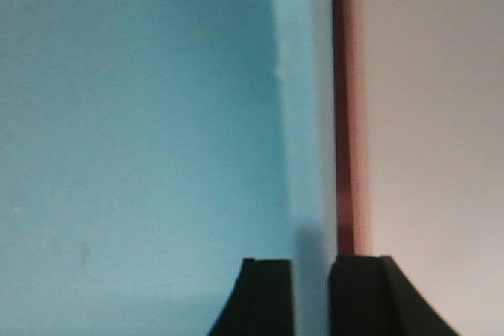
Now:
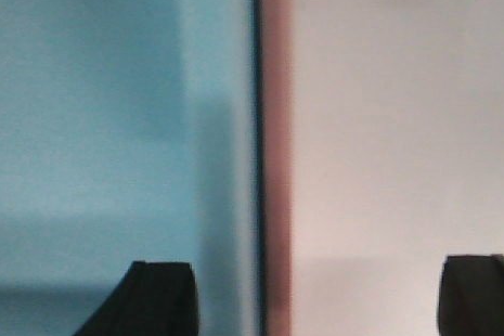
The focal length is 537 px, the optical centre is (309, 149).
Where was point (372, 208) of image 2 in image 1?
[430, 196]
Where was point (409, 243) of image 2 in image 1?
[458, 221]
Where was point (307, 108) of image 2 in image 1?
[382, 130]
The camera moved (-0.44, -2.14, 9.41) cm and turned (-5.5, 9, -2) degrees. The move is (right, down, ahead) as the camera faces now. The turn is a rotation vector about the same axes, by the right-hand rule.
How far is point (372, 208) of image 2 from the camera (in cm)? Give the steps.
Match in image 1: (430, 196)
Lens distortion: small
Without the rotation = (430, 196) rotated by (5.5, -9, 2) degrees = (343, 146)
Shift in y = 146 - 208 = -62 px
Pixels from centre = 146 - 149 = -3 px
Depth = (focal length · move down - pixels from centre · move ahead) / shift = (537 · (-2.14) - (-3) · 9.41) / (-62) = (-1149.18 - (-28.23)) / (-62) = -1120.95 / (-62) = 18.1 cm
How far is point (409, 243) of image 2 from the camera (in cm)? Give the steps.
Match in image 1: (458, 221)
Lens distortion: small
Without the rotation = (458, 221) rotated by (5.5, -9, 2) degrees = (368, 171)
Shift in y = 171 - 243 = -72 px
Pixels from centre = 171 - 149 = 22 px
Depth = (focal length · move down - pixels from centre · move ahead) / shift = (537 · (-2.14) - 22 · 9.41) / (-72) = (-1149.18 - 207.02) / (-72) = -1356.2 / (-72) = 18.8 cm
